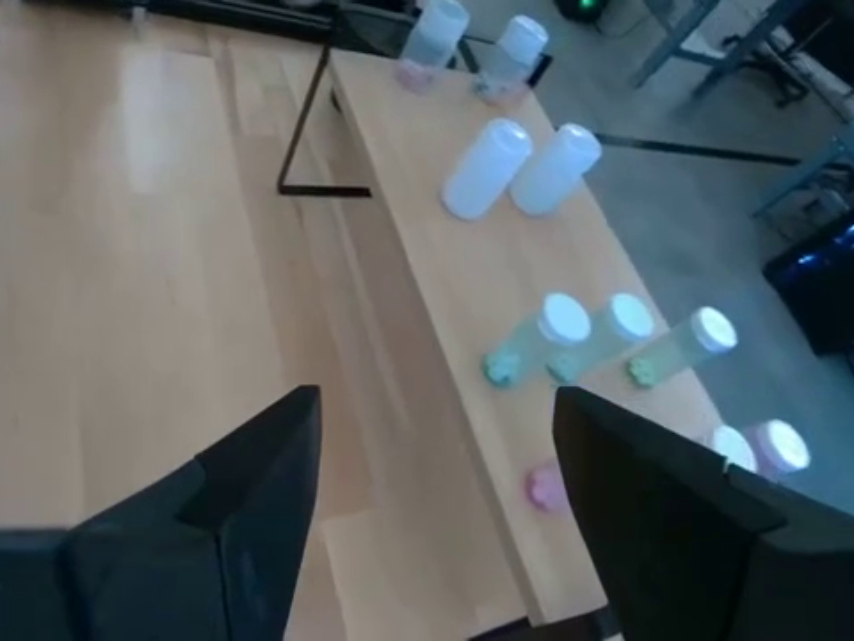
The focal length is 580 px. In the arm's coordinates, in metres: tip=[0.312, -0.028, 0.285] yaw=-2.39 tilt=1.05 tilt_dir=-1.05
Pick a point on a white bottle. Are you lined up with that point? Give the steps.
White bottle: pixel (550, 175)
Spot straight below the gripper: (208, 633)
Offset right in the image ≈ 0.153 m
Offset up in the image ≈ 0.258 m
Image right, in the arm's axes = (cos(yaw), sin(yaw)) = (cos(-2.39), sin(-2.39)) = (-0.731, -0.683)
Image up, in the arm's axes = (-sin(yaw), cos(yaw)) = (0.683, -0.731)
Move = offset right × image right + offset up × image up = 0.153 × (-0.731, -0.683) + 0.258 × (0.683, -0.731) = (0.064, -0.293) m
Goal = tip + move = (0.312, -0.028) + (0.064, -0.293) = (0.376, -0.321) m
Length of the move = √(0.064² + (-0.293)²) = 0.300 m
Lined up (within 0.02 m)? 0.300 ≥ 0.02, so no
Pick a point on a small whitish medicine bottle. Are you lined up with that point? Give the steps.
Small whitish medicine bottle: pixel (554, 328)
Spot straight below the gripper: (208, 633)
Offset right in the image ≈ 0.113 m
Offset up in the image ≈ 0.109 m
Image right, in the arm's axes = (cos(yaw), sin(yaw)) = (cos(-2.39), sin(-2.39)) = (-0.731, -0.683)
Image up, in the arm's axes = (-sin(yaw), cos(yaw)) = (0.683, -0.731)
Move = offset right × image right + offset up × image up = 0.113 × (-0.731, -0.683) + 0.109 × (0.683, -0.731) = (-0.008, -0.157) m
Goal = tip + move = (0.312, -0.028) + (-0.008, -0.157) = (0.304, -0.185) m
Length of the move = √((-0.008)² + (-0.157)²) = 0.157 m
Lined up (within 0.02 m)? 0.157 ≥ 0.02, so no
